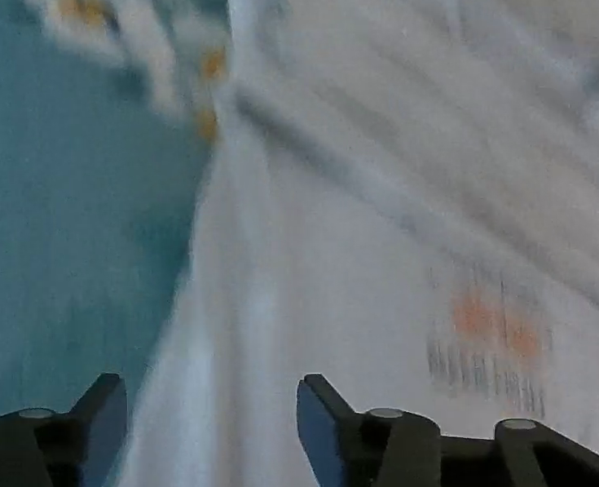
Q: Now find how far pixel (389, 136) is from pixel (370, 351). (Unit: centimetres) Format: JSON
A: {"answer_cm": 10.3}
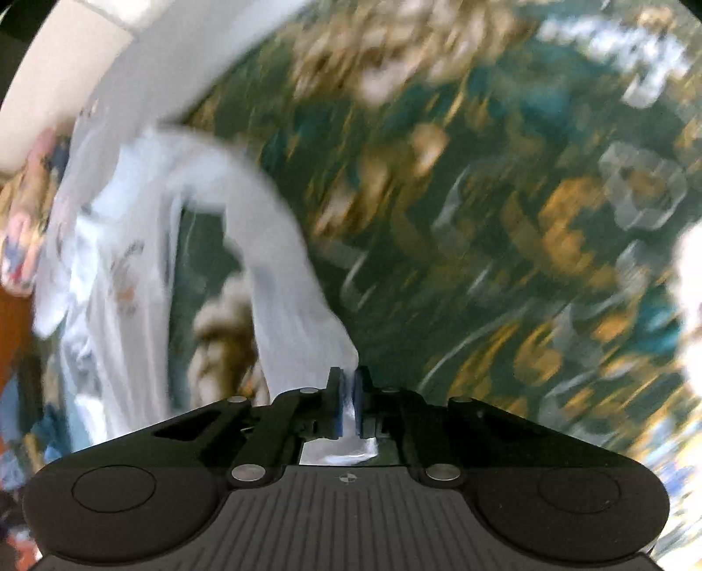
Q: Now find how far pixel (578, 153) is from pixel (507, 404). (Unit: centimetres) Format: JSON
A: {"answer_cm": 14.2}
